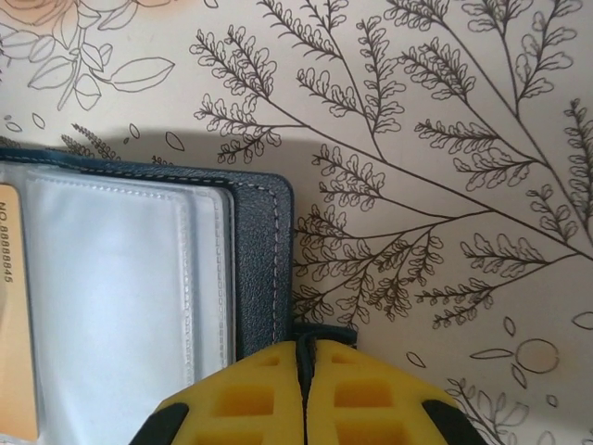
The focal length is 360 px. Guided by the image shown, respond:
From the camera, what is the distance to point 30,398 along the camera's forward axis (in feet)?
0.38

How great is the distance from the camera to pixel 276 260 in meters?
0.09

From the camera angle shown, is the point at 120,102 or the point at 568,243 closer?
the point at 568,243

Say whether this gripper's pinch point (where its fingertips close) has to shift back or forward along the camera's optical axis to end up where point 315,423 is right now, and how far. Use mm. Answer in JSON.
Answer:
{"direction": "back", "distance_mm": 36}

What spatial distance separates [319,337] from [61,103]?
0.10 metres

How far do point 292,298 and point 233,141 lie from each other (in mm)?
45

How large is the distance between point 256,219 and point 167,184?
0.02 meters

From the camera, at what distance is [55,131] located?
0.11m

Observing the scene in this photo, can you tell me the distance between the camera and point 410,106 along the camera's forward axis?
0.274ft

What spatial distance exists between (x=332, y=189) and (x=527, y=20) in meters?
0.06

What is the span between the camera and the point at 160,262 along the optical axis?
0.299ft

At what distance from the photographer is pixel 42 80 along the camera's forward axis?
0.354 ft

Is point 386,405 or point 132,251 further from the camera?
point 132,251

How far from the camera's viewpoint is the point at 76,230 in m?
0.10

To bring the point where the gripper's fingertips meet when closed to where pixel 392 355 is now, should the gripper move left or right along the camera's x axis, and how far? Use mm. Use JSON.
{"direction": "right", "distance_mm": 23}

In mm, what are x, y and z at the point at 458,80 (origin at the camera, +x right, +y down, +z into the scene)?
(36, -32, 80)

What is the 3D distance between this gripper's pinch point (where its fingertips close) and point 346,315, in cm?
1.6

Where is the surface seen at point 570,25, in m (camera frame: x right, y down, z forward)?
(0.056, -0.040, 0.074)

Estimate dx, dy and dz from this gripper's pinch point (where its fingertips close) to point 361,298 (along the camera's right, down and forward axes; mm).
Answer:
(15, -16, 1)

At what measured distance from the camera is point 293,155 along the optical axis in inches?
3.64

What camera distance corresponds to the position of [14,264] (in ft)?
0.35

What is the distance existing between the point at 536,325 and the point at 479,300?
0.01 meters

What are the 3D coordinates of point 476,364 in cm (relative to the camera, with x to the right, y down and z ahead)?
(4.4, 3.6, 8.9)

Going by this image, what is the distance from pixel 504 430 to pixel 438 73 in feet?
0.29
